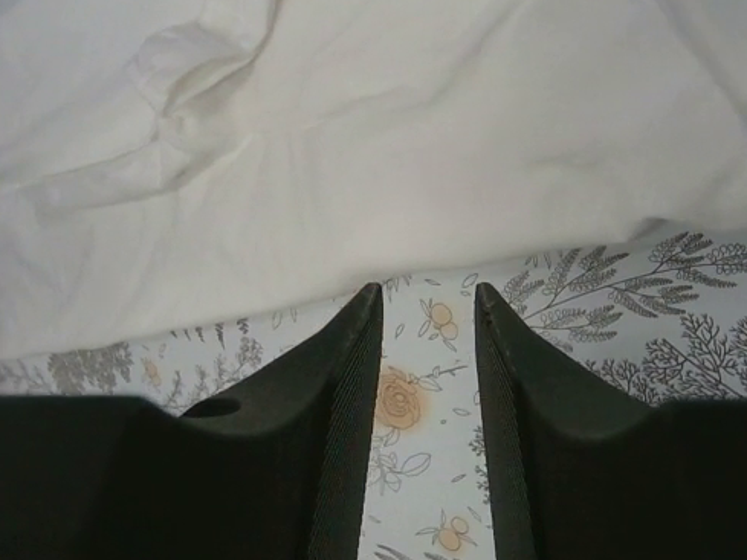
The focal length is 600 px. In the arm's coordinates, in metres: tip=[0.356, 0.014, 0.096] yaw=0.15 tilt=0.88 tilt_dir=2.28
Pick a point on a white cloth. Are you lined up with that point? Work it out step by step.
White cloth: at (332, 67)
Going straight down, the gripper lands at: (545, 245)
Error right in the image ≈ -0.100 m
Error up in the image ≈ 0.066 m
Image right, in the arm's axes = (cos(yaw), sin(yaw)) = (cos(0.15), sin(0.15)) = (0.989, 0.149)
Image up, in the arm's axes = (-sin(yaw), cos(yaw)) = (-0.149, 0.989)
Move = error right × image right + error up × image up = -0.100 × (0.989, 0.149) + 0.066 × (-0.149, 0.989) = (-0.109, 0.050) m
Goal = tip + move = (0.356, 0.014) + (-0.109, 0.050) = (0.247, 0.064) m
Distance to move = √((-0.109)² + 0.050²) = 0.120 m
Lined up (within 0.02 m)? 0.120 ≥ 0.02, so no
